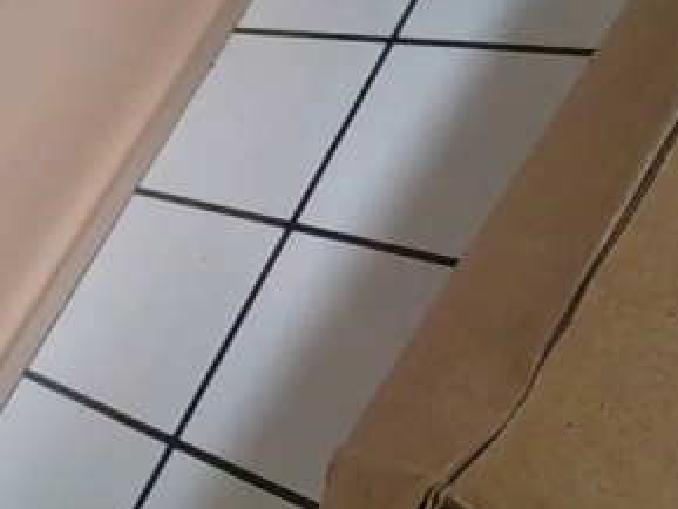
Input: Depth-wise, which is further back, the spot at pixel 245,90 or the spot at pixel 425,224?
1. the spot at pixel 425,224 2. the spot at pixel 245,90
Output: 2. the spot at pixel 245,90
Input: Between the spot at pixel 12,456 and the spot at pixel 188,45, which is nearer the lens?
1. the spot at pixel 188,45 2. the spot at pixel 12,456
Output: 2. the spot at pixel 12,456
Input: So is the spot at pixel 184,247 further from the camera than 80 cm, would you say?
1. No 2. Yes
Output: 1. No
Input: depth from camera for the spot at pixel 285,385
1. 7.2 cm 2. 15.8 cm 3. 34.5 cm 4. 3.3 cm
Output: 3. 34.5 cm
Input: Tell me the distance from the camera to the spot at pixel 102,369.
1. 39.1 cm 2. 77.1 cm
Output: 1. 39.1 cm
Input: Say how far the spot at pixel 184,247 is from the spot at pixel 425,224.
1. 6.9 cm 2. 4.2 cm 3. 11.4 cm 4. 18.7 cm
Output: 3. 11.4 cm
